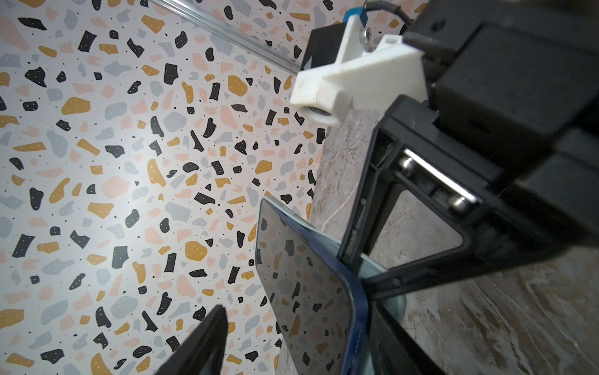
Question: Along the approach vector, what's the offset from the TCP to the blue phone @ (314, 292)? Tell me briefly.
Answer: The along-axis distance from the fingertips to the blue phone @ (314, 292) works out to 1.4 cm.

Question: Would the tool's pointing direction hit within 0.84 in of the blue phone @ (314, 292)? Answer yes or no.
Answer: yes

